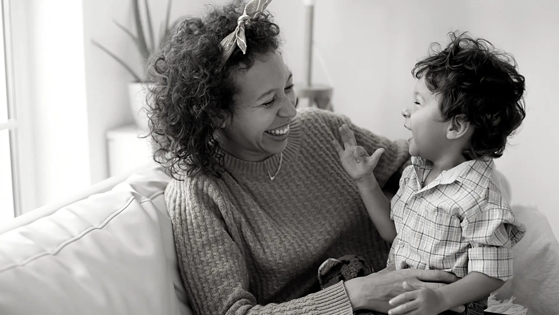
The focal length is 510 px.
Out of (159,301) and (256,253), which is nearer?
(159,301)

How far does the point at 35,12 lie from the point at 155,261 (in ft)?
5.61

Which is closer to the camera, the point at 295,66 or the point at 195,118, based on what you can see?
the point at 195,118

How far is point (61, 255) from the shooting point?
1066mm

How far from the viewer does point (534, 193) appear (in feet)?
8.93

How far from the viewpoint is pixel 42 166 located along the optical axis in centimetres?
251

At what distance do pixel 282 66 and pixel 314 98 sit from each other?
153 centimetres

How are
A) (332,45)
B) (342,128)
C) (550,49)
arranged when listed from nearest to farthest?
(342,128), (550,49), (332,45)

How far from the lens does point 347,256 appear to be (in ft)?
4.85

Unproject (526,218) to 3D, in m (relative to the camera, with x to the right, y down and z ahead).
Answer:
(0.82, 0.20, 1.68)

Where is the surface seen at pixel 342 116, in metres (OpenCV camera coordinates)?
(0.22, -0.14, 1.80)

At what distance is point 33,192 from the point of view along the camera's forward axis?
8.21 ft

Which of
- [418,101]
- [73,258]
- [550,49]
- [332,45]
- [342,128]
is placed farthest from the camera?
[332,45]

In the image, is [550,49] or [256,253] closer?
[256,253]

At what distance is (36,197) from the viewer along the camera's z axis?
8.29ft

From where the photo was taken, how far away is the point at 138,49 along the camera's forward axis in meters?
2.59

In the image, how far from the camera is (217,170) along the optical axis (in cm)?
146

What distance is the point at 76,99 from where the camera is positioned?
246cm

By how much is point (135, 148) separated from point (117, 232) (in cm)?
145

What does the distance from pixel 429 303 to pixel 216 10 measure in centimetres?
100

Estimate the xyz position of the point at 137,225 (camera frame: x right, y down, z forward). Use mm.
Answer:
(-344, 164, 1235)

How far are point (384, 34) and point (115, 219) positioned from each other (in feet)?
7.53

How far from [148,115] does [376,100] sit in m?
1.96
